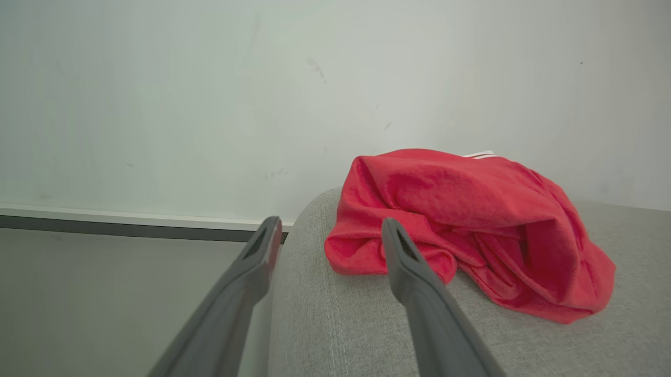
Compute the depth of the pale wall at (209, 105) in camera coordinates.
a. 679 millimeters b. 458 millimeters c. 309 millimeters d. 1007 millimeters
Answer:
b
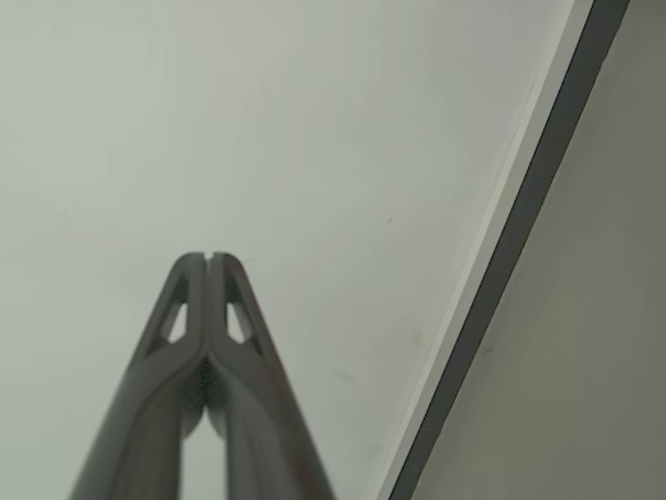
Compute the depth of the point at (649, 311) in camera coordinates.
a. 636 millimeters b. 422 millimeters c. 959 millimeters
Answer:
a
